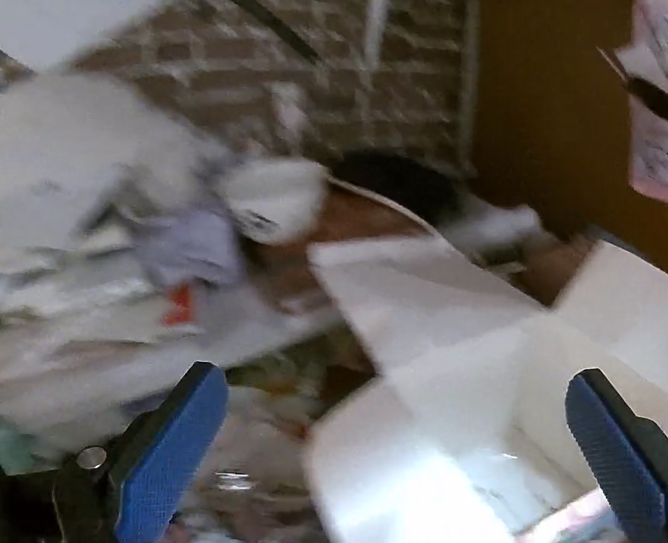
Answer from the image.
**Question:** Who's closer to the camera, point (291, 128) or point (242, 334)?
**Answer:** point (242, 334)

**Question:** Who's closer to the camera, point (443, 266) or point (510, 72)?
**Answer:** point (443, 266)

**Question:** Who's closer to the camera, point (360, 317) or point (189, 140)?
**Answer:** point (360, 317)

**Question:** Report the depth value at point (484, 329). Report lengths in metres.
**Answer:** 0.302

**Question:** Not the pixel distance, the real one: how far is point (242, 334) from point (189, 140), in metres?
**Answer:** 0.243

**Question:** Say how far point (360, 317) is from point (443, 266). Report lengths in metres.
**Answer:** 0.112

